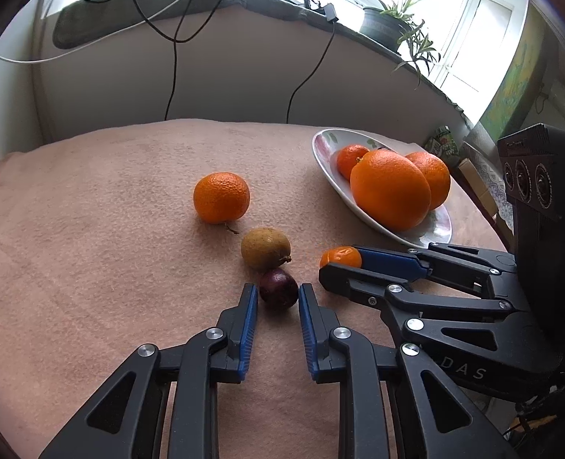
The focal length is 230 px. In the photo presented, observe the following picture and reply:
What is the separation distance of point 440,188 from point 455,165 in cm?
82.5

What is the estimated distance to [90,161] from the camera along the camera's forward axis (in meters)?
0.149

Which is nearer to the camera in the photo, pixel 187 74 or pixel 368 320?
pixel 368 320

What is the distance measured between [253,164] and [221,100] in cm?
23.6

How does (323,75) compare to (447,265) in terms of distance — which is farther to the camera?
(323,75)

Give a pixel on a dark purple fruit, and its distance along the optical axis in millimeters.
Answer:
[278,288], 116 millimeters

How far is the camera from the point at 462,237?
0.835 ft

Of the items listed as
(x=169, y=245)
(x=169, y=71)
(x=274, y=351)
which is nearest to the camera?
(x=274, y=351)

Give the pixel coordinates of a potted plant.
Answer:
(386, 24)

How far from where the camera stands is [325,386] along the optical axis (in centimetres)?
10.1

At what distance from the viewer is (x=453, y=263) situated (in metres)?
0.113

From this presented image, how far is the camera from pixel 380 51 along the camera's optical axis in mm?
375

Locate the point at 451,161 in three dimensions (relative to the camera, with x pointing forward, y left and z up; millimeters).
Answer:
(717, -702, 283)

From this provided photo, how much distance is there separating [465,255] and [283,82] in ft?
1.348

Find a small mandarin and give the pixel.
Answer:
(351, 160)

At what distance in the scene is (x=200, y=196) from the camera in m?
0.132

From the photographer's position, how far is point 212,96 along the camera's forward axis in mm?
335

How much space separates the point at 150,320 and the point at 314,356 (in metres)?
0.087

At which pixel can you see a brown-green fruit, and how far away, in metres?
[265,248], 0.126 metres

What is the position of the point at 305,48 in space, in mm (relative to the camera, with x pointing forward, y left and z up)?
(326, -45, 342)

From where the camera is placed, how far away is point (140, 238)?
0.413 ft
